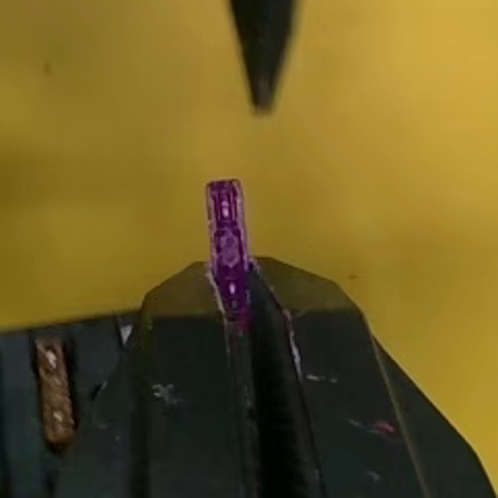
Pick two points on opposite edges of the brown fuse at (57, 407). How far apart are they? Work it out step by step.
Actual size ≈ 2.0 cm
Edges: (50, 339), (61, 445)
Apparent size = √((61 - 50)² + (445 - 339)²) = 107 px
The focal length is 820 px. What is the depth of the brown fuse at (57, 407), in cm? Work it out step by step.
Distance = focal length · actual size / apparent size = 820 · 2.0 / 107 = 15.3 cm
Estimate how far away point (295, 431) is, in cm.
6.7
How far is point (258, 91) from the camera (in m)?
0.17
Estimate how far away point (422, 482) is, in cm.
6.3
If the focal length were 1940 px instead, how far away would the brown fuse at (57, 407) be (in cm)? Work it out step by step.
Distance = focal length · actual size / apparent size = 1940 · 2.0 / 107 = 36.3 cm
